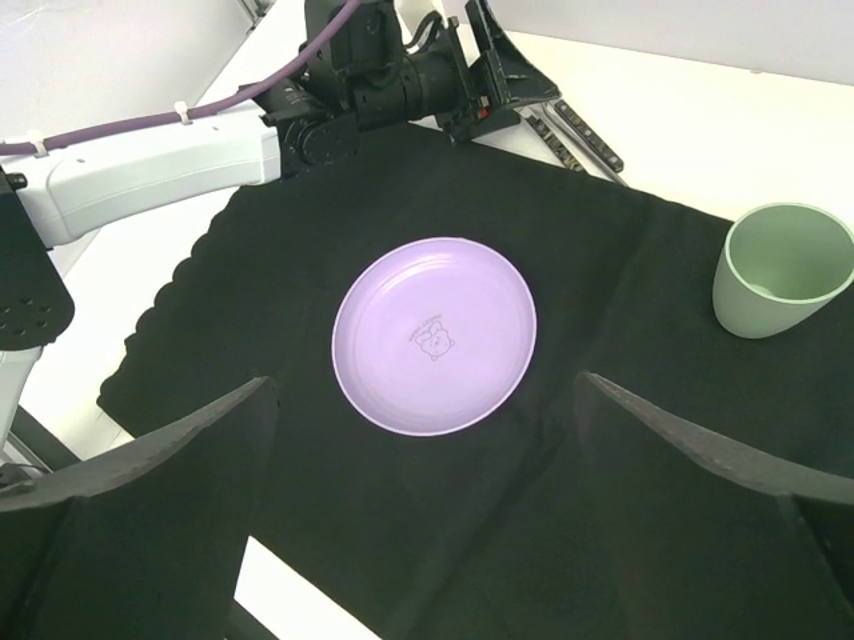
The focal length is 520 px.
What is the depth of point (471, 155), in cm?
58.2
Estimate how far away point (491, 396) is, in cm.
46.2
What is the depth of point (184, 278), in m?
0.643
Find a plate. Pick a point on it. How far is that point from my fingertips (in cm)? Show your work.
Where the fingertips would meet: at (423, 388), depth ≈ 14.9 cm
Plate: at (434, 334), depth ≈ 51.0 cm
Ahead = object depth - fingertip depth = 51.0 - 14.9 = 36.1 cm
Right of the fingertips ≈ 0.7 cm
Down from the fingertips ≈ -1.1 cm
Distance = √(ahead² + right² + down²) = √(36.1² + 0.7² + (-1.1)²) = 36.1 cm
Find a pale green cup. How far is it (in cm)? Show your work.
Pixel: (787, 259)
Edge pixels: (783, 204), (783, 331)
Span in the image = 331 - 204 = 127 px
Physical span ≈ 9.3 cm
Depth = focal length × physical span / span in the image = 520 × 9.3 / 127 = 38.1 cm
